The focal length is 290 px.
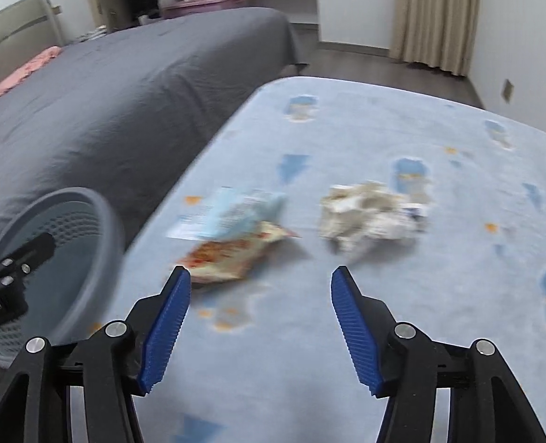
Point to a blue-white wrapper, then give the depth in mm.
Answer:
(226, 213), 237 mm

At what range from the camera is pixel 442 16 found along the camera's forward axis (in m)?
1.175

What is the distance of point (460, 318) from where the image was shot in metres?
0.205

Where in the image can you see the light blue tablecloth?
[478, 297]

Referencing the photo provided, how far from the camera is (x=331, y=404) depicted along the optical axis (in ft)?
0.587

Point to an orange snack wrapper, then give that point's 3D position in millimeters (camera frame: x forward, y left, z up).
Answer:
(231, 257), at (245, 36, -31)

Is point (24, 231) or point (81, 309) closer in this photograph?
point (81, 309)

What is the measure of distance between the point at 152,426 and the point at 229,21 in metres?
1.090

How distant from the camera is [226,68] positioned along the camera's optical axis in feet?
2.483

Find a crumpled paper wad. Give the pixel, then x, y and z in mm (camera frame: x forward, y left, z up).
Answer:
[362,218], at (227, -72, 2)

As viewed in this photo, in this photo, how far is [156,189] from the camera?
63.8 cm

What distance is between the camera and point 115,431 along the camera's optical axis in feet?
0.133

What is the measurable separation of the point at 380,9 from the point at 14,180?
2.055 meters

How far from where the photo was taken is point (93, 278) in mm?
235

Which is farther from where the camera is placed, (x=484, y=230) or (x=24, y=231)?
(x=24, y=231)

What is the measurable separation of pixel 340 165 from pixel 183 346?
0.260m

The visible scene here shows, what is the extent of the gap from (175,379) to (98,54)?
51.35 inches

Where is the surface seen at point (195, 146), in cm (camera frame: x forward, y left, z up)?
(72.7, 20.5, 19.8)

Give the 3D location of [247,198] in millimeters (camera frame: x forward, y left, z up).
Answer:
(259, 23, 20)

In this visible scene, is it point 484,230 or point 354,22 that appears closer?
point 484,230

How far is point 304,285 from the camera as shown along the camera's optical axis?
0.245 metres
